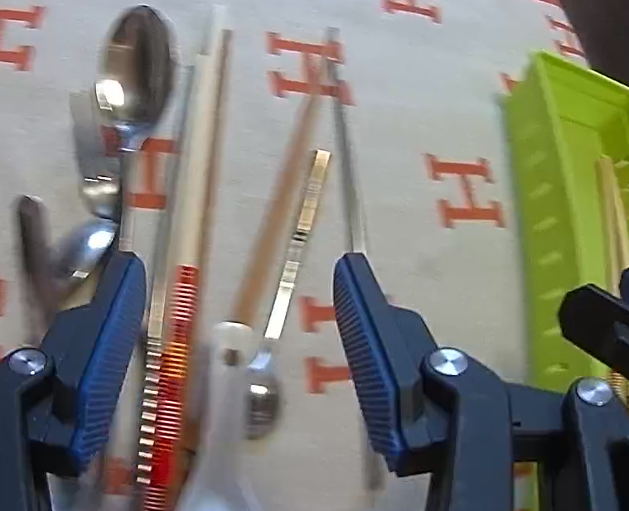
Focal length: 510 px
point (507, 312) farther than point (173, 460) by = 3.4 inches.
point (422, 231) or point (108, 494) in front = Point (108, 494).
further back: point (426, 443) or point (334, 7) = Point (334, 7).
